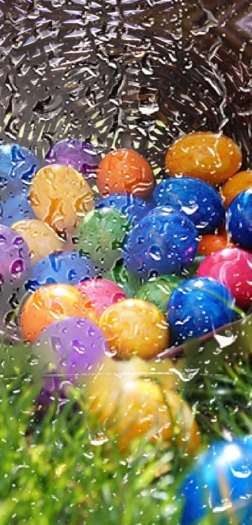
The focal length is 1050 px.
the green egg seen at (102,236), width
(Unit: centimetres) Return JSON.
Answer: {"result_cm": 4.5}
the purple egg seen at (69,351), width
(Unit: centimetres) Return JSON.
Answer: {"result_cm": 3.9}
the golden yellow egg seen at (141,410), width
(Unit: centimetres) Return JSON.
Answer: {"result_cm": 4.9}
the blue egg seen at (161,244), width
(Unit: centimetres) Return JSON.
Answer: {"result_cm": 4.5}
how far away is the pink egg seen at (102,293) from the camera in this shot
(Unit: centimetres) Return JSON.
Answer: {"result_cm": 69.1}
For this image, determine the depth of the green egg seen at (102,236). (Unit: centimetres) Return JSON.
Answer: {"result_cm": 75.5}
